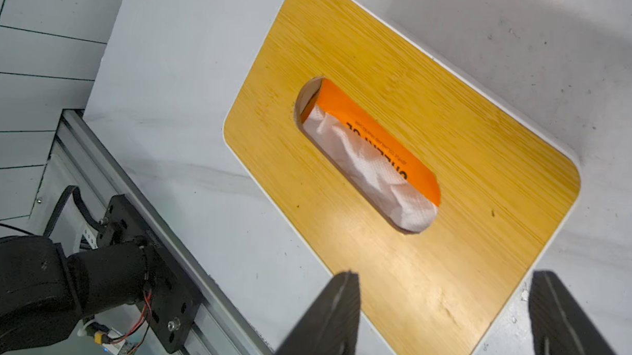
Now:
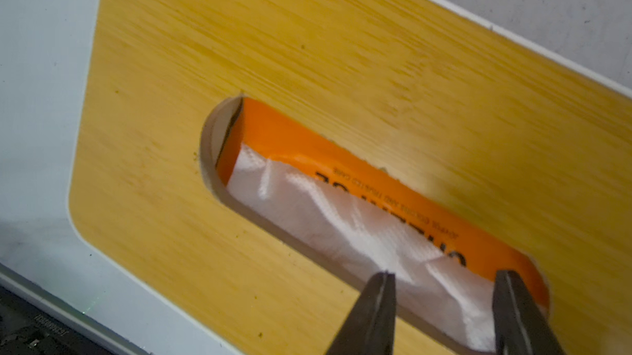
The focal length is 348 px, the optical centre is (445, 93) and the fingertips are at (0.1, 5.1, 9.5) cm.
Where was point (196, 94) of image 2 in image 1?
[302, 73]
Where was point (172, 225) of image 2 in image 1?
[269, 140]
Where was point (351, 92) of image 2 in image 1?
[370, 81]
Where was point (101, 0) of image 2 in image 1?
[273, 24]
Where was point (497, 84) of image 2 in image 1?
[431, 84]
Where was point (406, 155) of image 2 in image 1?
[388, 114]
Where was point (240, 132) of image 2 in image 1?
[316, 98]
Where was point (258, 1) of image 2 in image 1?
[340, 35]
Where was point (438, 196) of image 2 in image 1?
[399, 137]
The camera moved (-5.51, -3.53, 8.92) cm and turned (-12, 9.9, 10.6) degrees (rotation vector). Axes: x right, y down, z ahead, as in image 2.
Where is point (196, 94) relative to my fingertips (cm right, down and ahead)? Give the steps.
Same point in image 1: (302, 73)
Lens distortion: small
With the camera's turn undone = (302, 73) rotated by (12, -9.9, -10.6) degrees = (212, 29)
Disparity in y = 29 - 94 = -65 px
Pixels from centre = 29 - 93 = -64 px
Depth = (focal length · move down - pixels from centre · move ahead) / disparity = (348 · (-3.53) - (-64) · 8.92) / (-65) = (-1228.44 - (-570.88)) / (-65) = -657.56 / (-65) = 10.1 cm
Right of the camera = (x - centre x) · depth / focal length = (196 - 445) · 10.1 / 348 = -7.2 cm
Down from the camera = (y - centre y) · depth / focal length = (94 - 93) · 10.1 / 348 = 0.0 cm
Offset = (right, down, depth) - fingertips = (-7.2, 0.0, 10.1) - (0.1, 5.1, 9.5) = (-7.3, -5.1, 0.6) cm
Would the fingertips close on that exact spot? no
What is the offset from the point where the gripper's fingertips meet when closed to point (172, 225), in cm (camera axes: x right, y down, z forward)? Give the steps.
Same point in image 1: (269, 140)
Lens distortion: small
With the camera's turn undone = (269, 140) rotated by (12, -9.9, -10.6) degrees = (196, 109)
Disparity in y = 109 - 225 = -116 px
Pixels from centre = 109 - 93 = 16 px
Depth = (focal length · move down - pixels from centre · move ahead) / disparity = (348 · (-3.53) - 16 · 8.92) / (-116) = (-1228.44 - 142.72) / (-116) = -1371.16 / (-116) = 11.8 cm
Right of the camera ≈ -9.3 cm
Down from the camera ≈ 4.2 cm
Offset = (right, down, depth) - fingertips = (-9.3, 4.2, 11.8) - (0.1, 5.1, 9.5) = (-9.4, -0.9, 2.3) cm
Would the fingertips close on that exact spot? no
